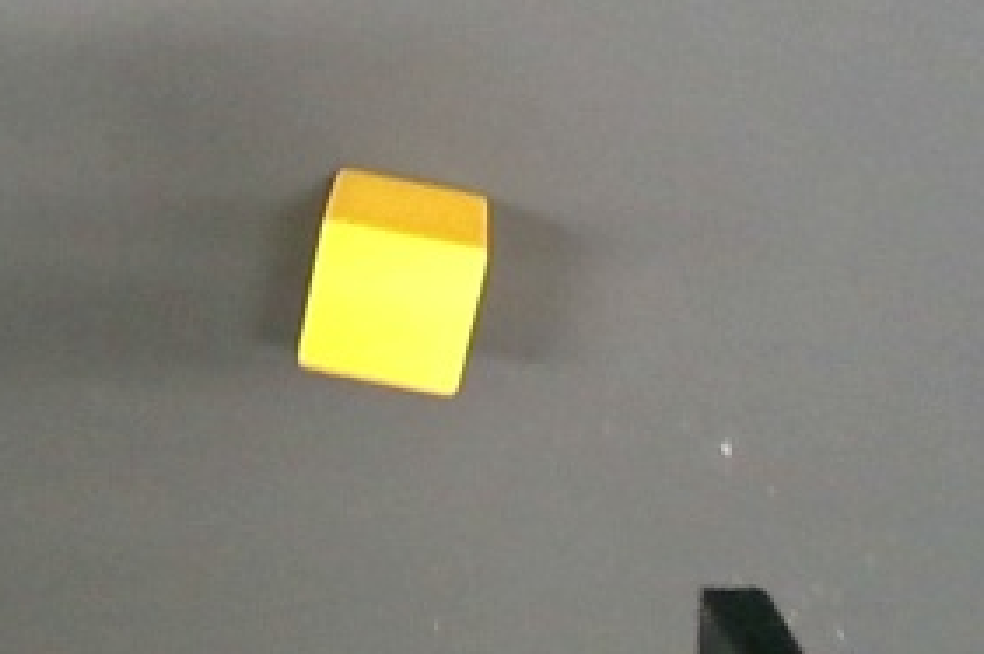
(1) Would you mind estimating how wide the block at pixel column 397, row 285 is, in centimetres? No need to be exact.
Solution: 5 cm wide.
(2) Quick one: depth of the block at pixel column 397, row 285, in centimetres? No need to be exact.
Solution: About 40 cm.
